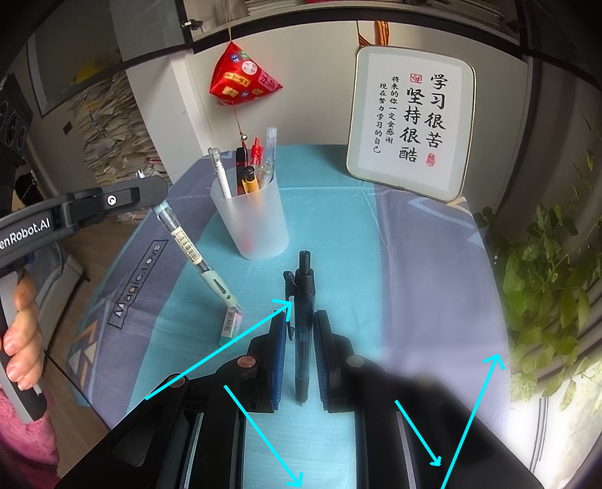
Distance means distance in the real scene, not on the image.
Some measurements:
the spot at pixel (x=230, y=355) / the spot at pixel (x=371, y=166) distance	33 cm.
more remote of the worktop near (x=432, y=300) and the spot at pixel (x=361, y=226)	The spot at pixel (x=361, y=226).
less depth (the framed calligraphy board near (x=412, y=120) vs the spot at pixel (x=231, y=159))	The framed calligraphy board near (x=412, y=120).
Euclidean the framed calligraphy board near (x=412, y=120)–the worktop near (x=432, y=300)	26 cm.
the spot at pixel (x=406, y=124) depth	28 cm.
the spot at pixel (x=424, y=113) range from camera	26 cm.
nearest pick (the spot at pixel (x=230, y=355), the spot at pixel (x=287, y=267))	The spot at pixel (x=230, y=355).
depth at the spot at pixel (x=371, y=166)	34 cm.
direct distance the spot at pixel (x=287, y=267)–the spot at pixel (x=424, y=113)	30 cm.
